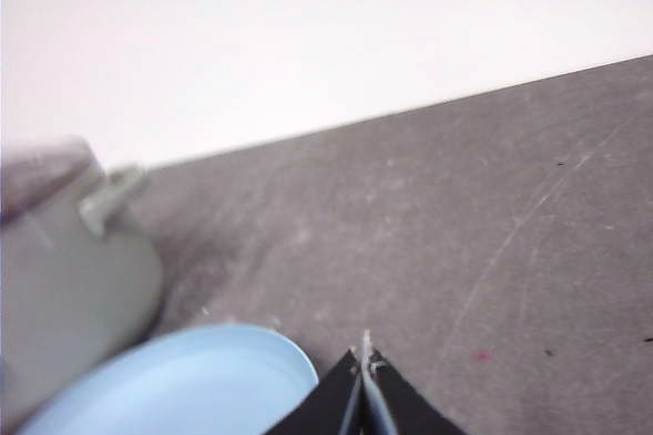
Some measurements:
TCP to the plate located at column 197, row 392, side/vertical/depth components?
0.107 m to the left; 0.123 m down; 0.157 m forward.

